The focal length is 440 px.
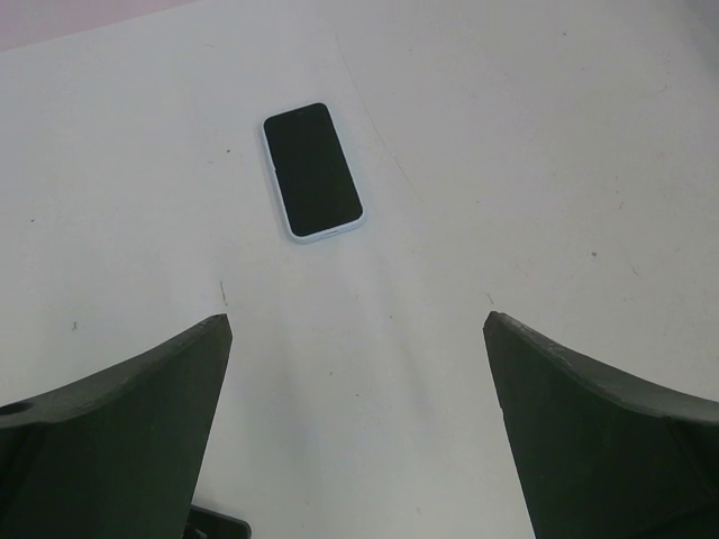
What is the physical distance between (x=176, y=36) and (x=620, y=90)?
51.2 cm

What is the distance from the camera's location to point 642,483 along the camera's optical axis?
6.7 centimetres

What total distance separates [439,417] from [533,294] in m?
0.135

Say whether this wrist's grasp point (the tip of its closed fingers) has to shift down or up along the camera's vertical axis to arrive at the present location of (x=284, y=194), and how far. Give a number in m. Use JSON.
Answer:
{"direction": "up", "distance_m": 0.093}

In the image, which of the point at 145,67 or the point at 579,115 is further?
the point at 145,67

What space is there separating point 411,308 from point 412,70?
276mm

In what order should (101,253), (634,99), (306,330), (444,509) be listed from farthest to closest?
(634,99) > (101,253) > (306,330) > (444,509)

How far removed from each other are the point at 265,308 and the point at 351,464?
0.151 metres

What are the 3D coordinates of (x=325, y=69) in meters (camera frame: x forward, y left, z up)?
(0.495, 0.043, 0.231)

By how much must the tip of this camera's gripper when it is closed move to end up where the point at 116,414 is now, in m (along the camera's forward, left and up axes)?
(-0.067, 0.045, -0.009)

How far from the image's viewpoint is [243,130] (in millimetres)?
470

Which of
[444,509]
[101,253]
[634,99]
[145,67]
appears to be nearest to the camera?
[444,509]

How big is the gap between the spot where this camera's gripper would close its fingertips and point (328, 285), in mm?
251

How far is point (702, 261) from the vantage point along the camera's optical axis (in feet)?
1.272

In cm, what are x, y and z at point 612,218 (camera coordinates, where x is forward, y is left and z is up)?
(40.8, -23.3, 5.1)

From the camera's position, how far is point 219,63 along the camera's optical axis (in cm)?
50.8

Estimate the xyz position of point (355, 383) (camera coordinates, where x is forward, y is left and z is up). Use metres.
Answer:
(0.366, 0.007, -0.092)

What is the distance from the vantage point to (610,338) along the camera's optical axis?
0.367 m

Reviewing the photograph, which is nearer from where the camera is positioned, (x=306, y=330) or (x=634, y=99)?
(x=306, y=330)

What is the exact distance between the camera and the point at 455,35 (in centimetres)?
50.3

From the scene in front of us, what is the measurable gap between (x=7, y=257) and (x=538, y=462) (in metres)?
0.512

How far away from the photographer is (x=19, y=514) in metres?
0.062

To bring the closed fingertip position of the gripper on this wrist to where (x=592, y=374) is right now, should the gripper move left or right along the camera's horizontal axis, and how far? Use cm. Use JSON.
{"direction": "right", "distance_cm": 5.2}

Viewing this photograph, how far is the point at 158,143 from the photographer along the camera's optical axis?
470 millimetres

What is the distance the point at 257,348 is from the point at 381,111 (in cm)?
27.7

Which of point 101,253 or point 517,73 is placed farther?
point 517,73

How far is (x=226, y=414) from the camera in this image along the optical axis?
362 millimetres
